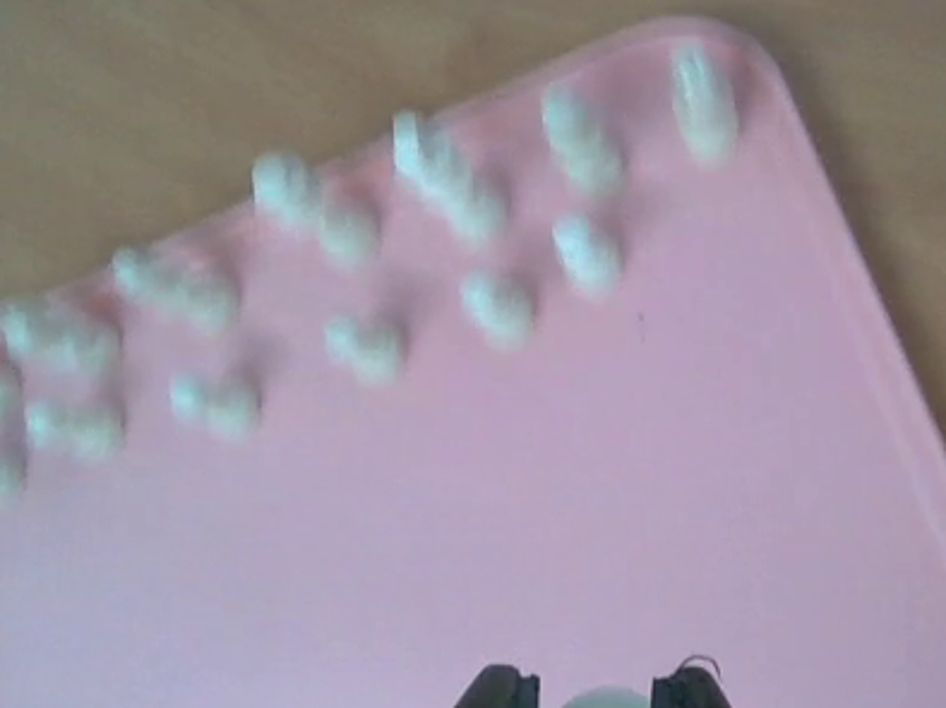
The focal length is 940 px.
- Please work out how wide the small cream pawn at (500, 310) is. Roughly is fine. Reply in plain English.
- Just about 16 millimeters.
- what's the real distance the pink tray at (190, 654) to the small cream pawn at (500, 310)
Roughly is fine. Reply in plain English.
- That's roughly 137 millimeters.
